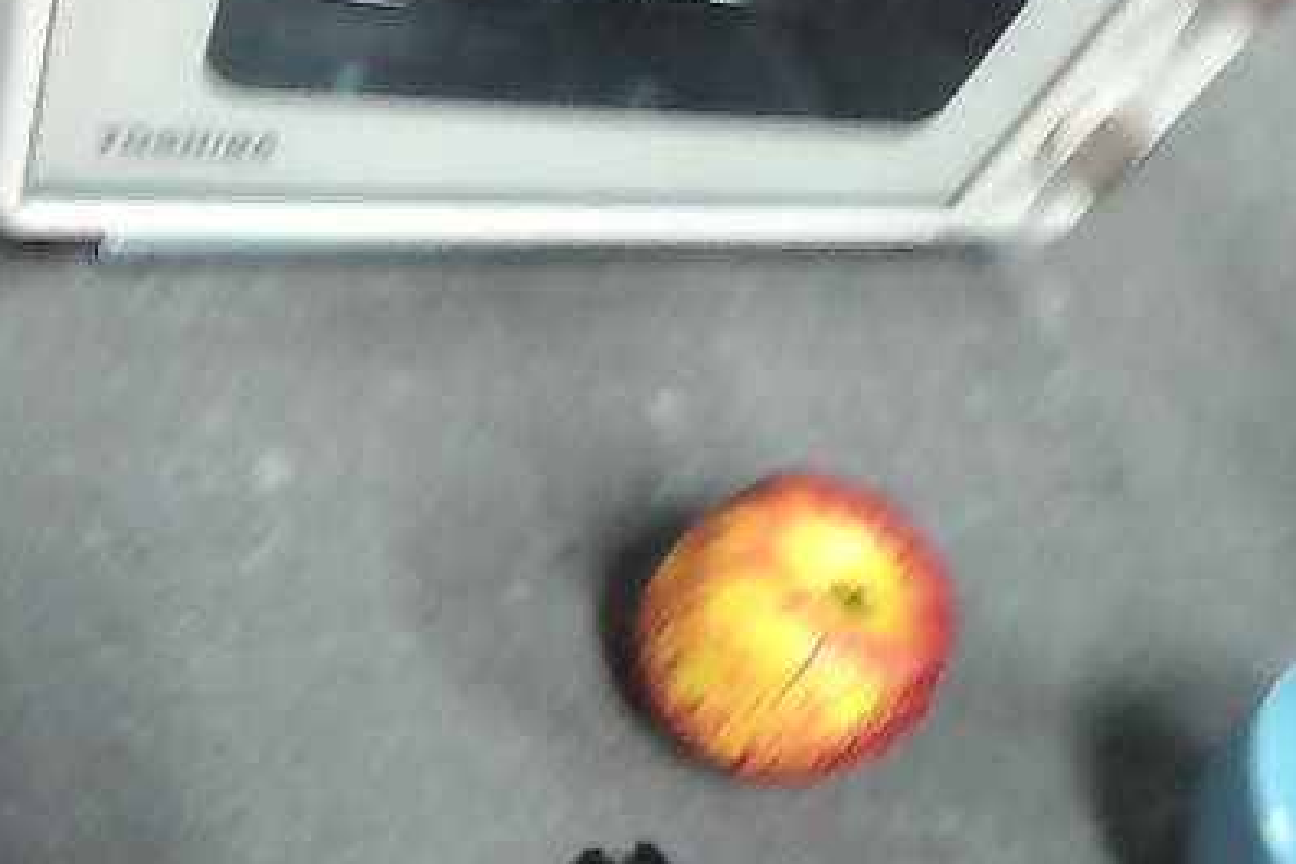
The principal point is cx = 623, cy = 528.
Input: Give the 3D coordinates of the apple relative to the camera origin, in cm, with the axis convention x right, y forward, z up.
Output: [4.1, 34.5, -1.9]
